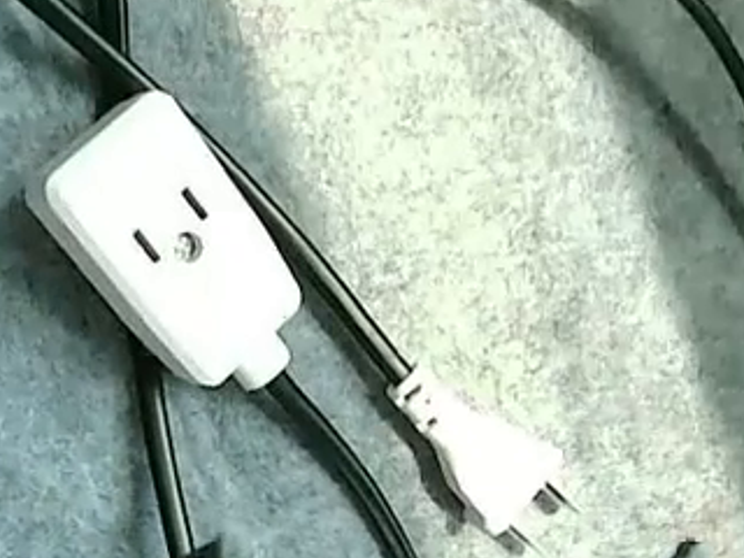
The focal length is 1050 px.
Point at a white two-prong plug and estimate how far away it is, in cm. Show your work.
Location: (496, 473)
Edge pixels: (395, 386), (533, 500)
Span in the image = √((533 − 395)² + (500 − 386)²) = 179 px
True span ≈ 4.0 cm
Depth = focal length × true span ÷ span in the image = 1050 × 4.0 ÷ 179 = 23.5 cm
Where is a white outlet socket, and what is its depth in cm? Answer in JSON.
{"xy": [168, 240], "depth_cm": 18.8}
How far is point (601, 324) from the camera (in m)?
0.235
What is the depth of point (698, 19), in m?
0.219
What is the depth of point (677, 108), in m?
0.230
